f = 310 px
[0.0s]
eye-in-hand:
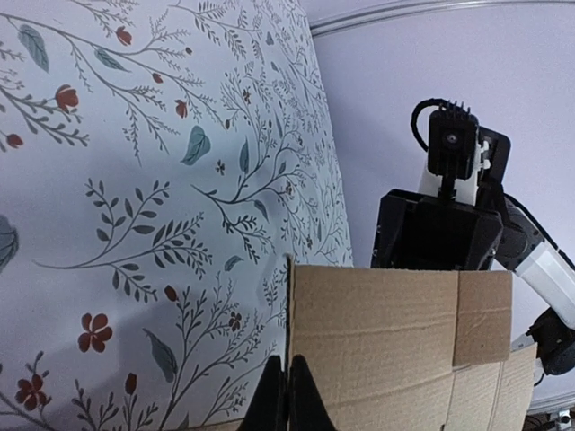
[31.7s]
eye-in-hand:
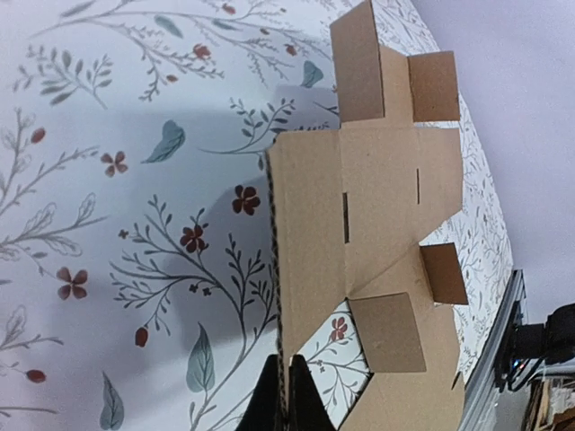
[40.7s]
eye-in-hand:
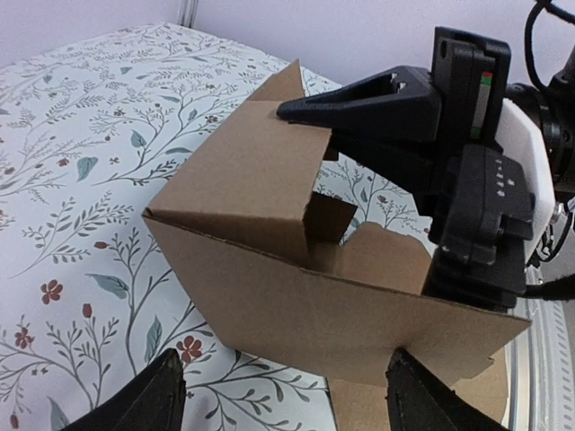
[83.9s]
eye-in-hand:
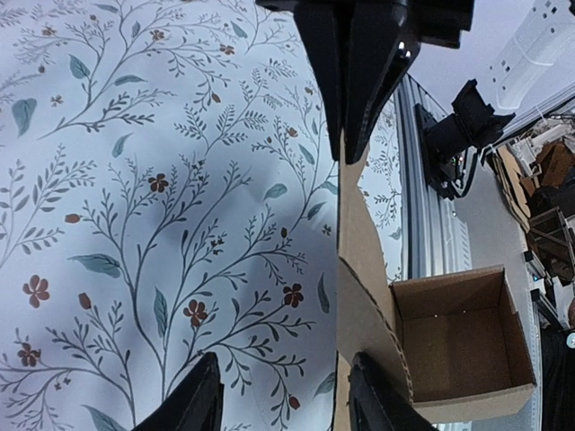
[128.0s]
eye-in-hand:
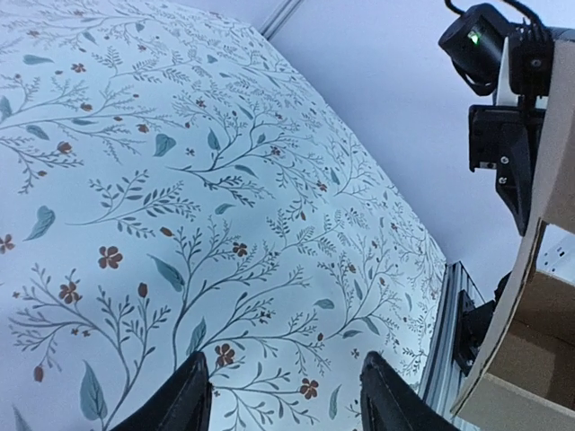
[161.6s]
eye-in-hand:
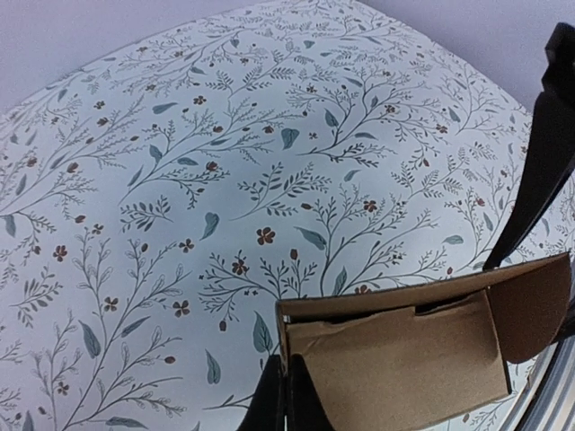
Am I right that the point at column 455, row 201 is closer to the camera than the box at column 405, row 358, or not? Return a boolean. False
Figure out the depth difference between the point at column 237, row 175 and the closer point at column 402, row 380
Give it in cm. My estimate is 18 cm.
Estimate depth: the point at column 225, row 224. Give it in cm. Depth: 26 cm.
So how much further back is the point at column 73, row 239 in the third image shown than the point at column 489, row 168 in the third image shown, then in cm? 11 cm.
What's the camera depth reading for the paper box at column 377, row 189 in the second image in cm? Maybe 18 cm.
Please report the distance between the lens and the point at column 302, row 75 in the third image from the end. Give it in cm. Close to 34 cm.
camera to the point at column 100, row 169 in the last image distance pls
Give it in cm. 29 cm, roughly.
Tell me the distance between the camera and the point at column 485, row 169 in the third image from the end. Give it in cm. Approximately 65 cm.
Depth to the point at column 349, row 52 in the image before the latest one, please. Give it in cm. About 62 cm from the camera.
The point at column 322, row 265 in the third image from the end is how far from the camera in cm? About 24 cm.
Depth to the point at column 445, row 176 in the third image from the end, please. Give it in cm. I'd estimate 43 cm.
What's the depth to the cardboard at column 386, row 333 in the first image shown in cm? 11 cm from the camera.
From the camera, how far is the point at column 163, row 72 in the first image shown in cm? I'd estimate 15 cm.
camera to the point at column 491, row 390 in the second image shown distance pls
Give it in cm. I'd estimate 33 cm.
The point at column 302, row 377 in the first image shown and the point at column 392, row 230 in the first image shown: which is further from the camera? That would be the point at column 392, row 230 in the first image shown.
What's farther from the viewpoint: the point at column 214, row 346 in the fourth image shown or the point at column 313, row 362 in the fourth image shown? the point at column 313, row 362 in the fourth image shown
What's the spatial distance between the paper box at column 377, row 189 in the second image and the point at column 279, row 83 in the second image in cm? Estimated: 10 cm.
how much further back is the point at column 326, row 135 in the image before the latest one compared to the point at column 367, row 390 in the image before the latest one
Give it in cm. Estimated 42 cm.
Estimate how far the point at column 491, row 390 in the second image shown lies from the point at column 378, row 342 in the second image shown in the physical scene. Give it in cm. About 35 cm apart.
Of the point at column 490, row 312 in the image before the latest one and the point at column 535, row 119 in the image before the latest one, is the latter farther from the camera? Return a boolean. False
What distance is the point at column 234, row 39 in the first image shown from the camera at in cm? It's 24 cm away.
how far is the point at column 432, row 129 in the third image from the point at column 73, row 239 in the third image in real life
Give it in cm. Estimated: 22 cm.
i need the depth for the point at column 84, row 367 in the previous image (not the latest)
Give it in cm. Approximately 12 cm.
